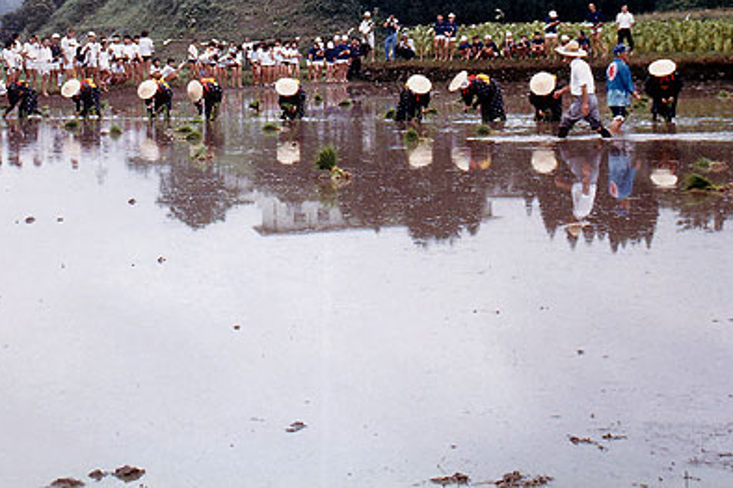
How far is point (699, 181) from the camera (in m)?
12.328
